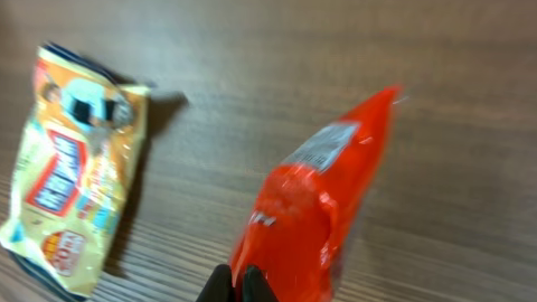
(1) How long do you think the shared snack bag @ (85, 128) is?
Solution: about 20.2 cm
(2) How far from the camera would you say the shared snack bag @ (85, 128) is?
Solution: about 31.1 cm
